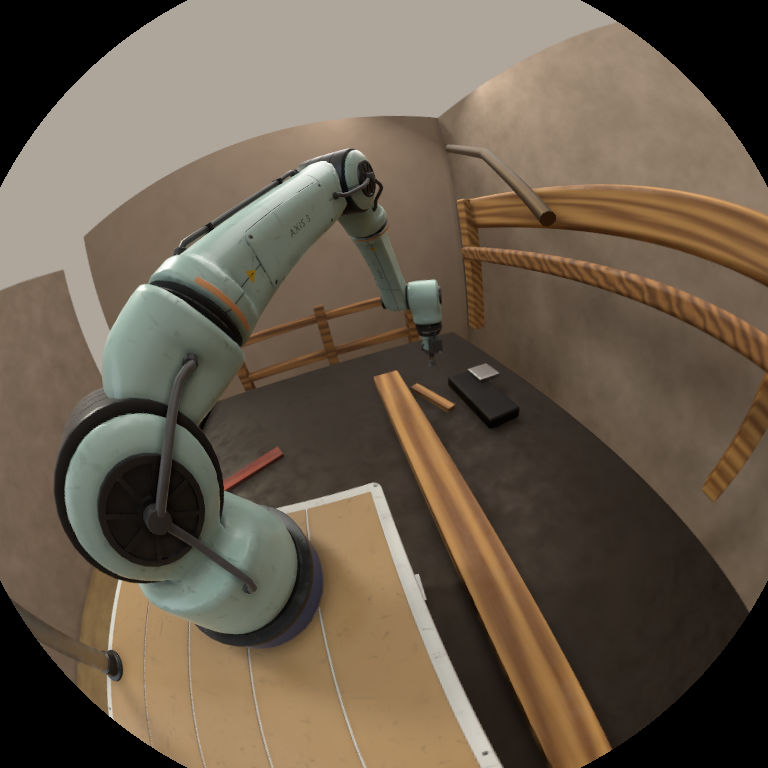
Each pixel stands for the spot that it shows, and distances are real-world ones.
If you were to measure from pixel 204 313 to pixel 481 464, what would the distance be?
2.001 ft

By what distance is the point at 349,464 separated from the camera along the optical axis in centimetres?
65.5

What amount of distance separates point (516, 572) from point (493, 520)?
0.136m

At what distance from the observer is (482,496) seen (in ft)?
1.640

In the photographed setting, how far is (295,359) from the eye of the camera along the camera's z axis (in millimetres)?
1515

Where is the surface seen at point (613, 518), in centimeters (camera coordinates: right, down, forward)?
(48.5, 28.4, 34.3)

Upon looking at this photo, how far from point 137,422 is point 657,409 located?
1.588 m

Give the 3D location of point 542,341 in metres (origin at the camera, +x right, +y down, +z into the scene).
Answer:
(1.077, -0.289, 1.526)

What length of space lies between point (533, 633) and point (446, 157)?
2.767 metres

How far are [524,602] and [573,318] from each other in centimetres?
147.0

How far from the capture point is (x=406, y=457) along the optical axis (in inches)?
25.32

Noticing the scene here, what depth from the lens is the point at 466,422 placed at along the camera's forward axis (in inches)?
27.91

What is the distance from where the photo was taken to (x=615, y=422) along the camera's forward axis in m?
1.041

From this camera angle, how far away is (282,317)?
78.08 inches

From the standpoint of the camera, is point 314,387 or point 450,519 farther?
point 314,387

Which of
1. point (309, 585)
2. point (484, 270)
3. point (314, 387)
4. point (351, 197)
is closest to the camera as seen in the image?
point (309, 585)

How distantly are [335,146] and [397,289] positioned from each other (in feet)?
6.179

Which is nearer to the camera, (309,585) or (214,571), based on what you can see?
(214,571)

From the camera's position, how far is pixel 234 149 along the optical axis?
117.9 cm

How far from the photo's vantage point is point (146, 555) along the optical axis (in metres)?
0.075

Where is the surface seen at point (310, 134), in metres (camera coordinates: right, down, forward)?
(-0.570, -1.936, 1.296)

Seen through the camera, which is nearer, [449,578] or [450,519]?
[449,578]

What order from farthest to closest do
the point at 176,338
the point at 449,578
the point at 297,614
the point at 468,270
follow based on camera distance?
the point at 468,270 → the point at 449,578 → the point at 297,614 → the point at 176,338
